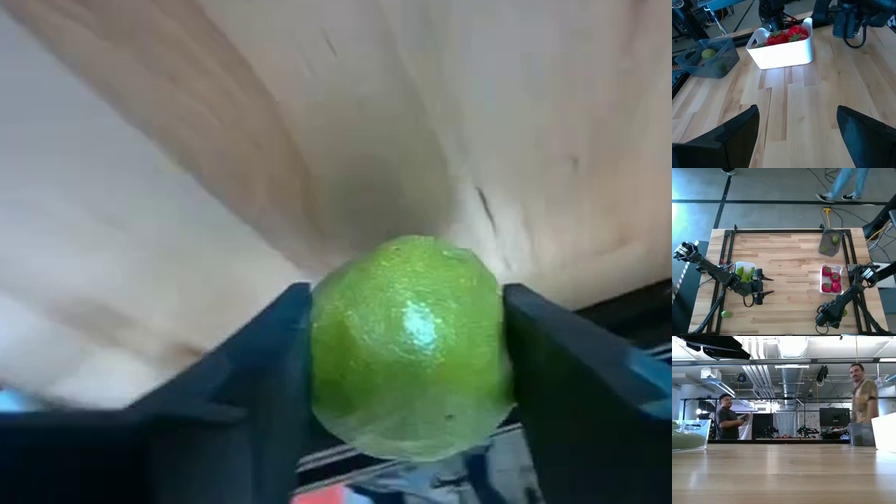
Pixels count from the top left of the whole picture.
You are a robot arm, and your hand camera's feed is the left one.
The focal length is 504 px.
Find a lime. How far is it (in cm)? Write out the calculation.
Location: (411, 343)
Edge pixels: (407, 237), (414, 460)
Span in the image = √((414 − 407)² + (460 − 237)²) = 223 px
Real span ≈ 4.3 cm
Distance from the camera = focal length × real span / span in the image = 504 × 4.3 / 223 = 9.7 cm
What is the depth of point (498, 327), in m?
0.097
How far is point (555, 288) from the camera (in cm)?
16.5
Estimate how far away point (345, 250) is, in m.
0.125
